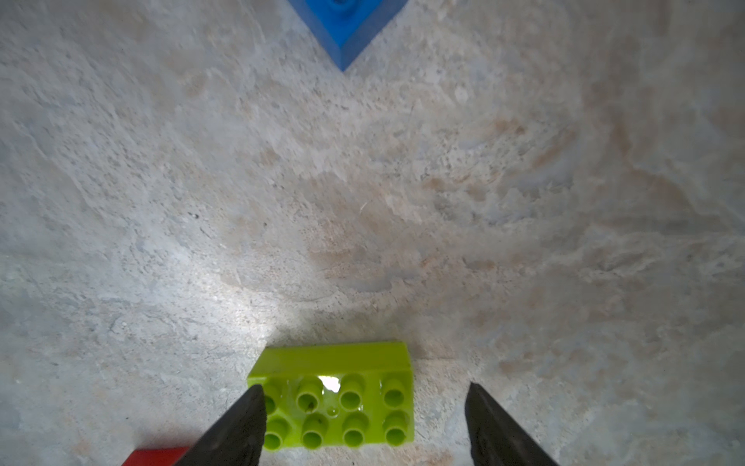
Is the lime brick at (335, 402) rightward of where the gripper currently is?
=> No.
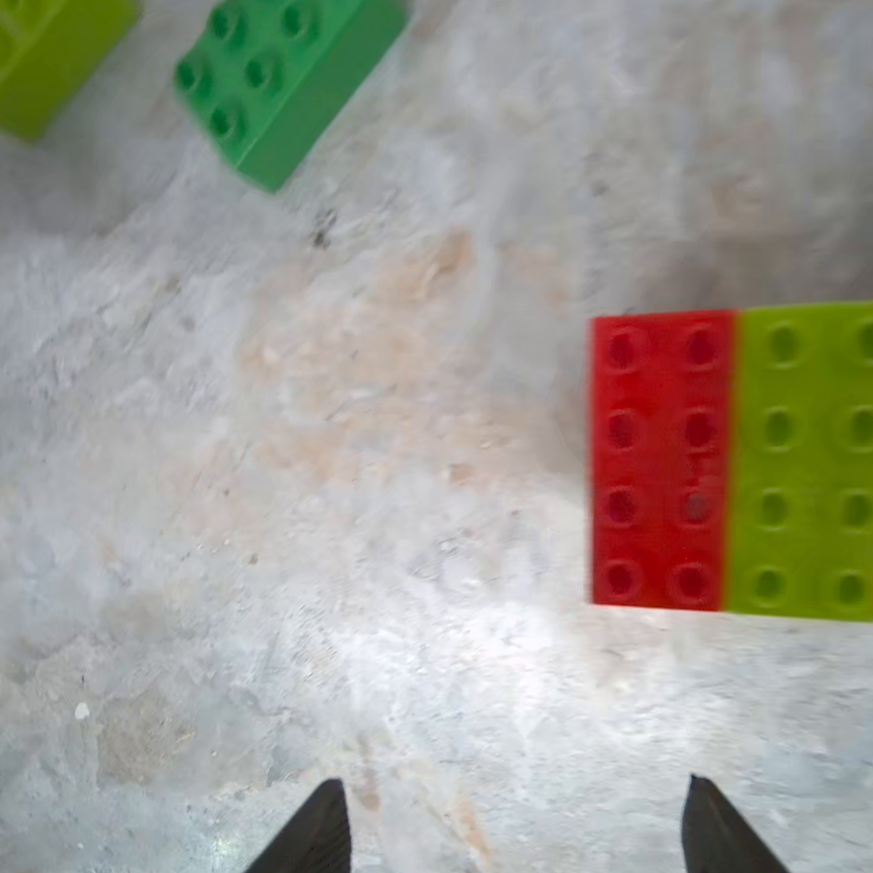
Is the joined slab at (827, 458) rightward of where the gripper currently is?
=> Yes.
